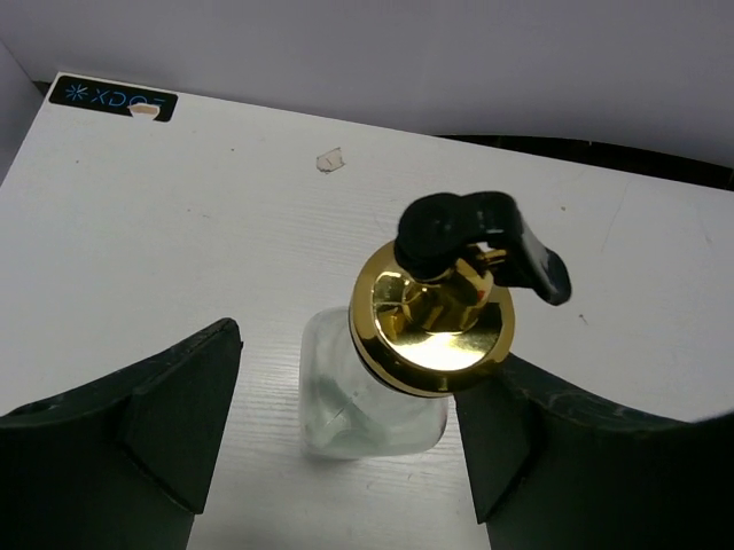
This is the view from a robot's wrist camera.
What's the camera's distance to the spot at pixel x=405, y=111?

Around 0.448 metres.

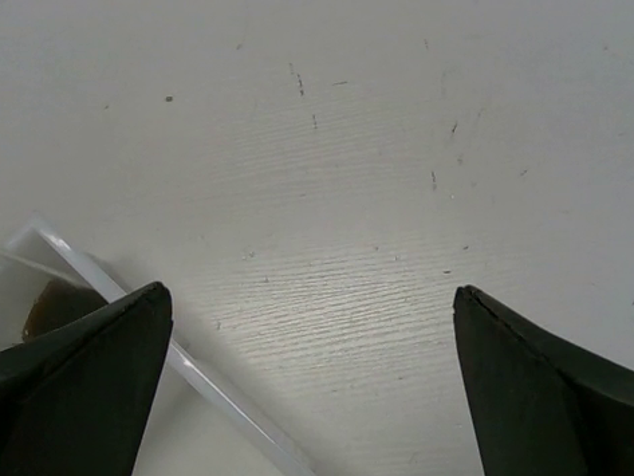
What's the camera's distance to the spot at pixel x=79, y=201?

Around 0.426 metres.

